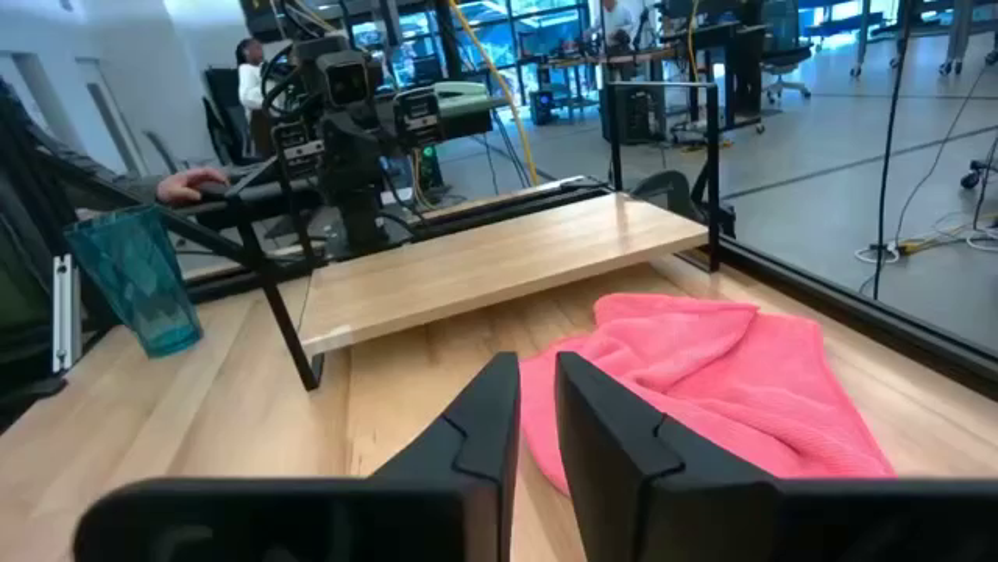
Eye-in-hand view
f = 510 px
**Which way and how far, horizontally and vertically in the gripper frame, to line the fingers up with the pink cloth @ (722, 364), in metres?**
right by 0.151 metres, down by 0.123 metres

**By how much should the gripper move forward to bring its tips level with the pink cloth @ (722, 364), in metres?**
0.222 metres

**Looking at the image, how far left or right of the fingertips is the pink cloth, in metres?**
right by 0.151 metres

